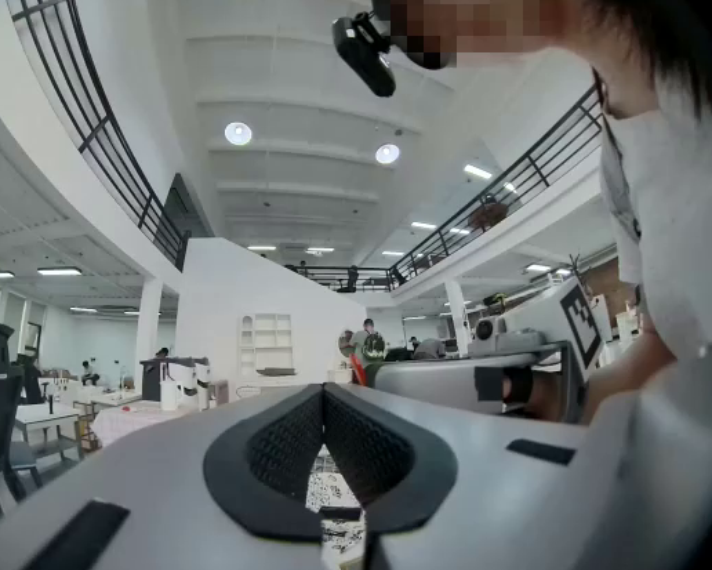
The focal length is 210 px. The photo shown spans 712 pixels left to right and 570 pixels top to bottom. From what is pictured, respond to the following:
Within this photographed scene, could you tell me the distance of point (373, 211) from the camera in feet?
21.424

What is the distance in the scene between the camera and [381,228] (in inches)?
268.08

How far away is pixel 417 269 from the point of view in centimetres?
578.2

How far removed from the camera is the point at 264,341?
3340 mm

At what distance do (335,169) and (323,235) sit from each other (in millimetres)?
2668

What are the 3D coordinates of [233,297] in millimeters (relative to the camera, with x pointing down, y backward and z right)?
(230, -3467, -2272)

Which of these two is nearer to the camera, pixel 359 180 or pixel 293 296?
pixel 293 296

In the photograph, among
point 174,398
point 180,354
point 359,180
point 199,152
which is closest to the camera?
point 174,398

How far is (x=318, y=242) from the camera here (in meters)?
7.541

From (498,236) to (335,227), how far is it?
4.869 metres

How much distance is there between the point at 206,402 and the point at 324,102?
553.7 cm

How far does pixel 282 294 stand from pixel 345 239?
4347 millimetres

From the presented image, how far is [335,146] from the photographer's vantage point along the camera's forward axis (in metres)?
4.280

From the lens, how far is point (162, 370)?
1.725m

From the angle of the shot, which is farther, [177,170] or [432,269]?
[432,269]

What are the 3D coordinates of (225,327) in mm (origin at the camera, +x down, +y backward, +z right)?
(773, -3219, -2309)

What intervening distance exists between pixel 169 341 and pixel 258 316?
3.191 meters

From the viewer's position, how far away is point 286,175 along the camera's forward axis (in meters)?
4.752

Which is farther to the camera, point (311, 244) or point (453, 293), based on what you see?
point (311, 244)

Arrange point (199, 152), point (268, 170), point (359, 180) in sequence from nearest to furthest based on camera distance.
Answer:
1. point (199, 152)
2. point (268, 170)
3. point (359, 180)

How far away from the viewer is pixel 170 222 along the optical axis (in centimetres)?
290.2

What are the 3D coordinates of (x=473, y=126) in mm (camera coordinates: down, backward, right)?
(-3481, -3781, 2728)

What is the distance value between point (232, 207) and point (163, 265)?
346.8 centimetres
